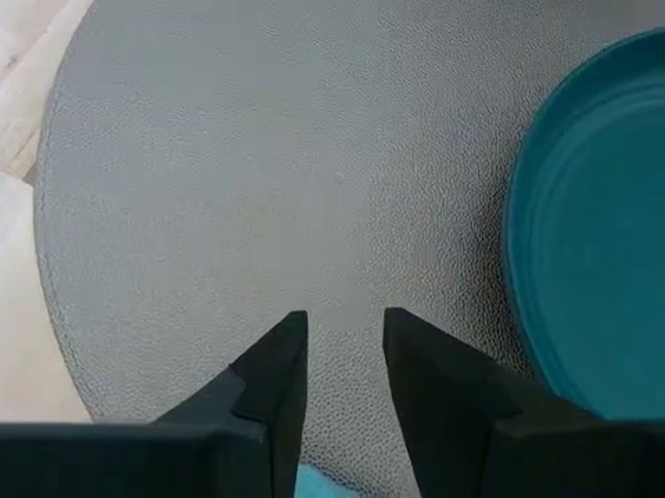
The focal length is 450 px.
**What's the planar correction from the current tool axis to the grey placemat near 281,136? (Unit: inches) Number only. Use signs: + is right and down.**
-0.8, -1.4

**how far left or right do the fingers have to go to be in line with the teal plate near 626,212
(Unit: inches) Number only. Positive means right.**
4.8

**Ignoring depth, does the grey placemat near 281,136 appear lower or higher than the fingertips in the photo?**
higher

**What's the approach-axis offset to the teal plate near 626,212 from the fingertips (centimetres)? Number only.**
8.3

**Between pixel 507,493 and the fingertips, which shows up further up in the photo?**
the fingertips

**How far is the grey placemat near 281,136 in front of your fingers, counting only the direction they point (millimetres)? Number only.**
106

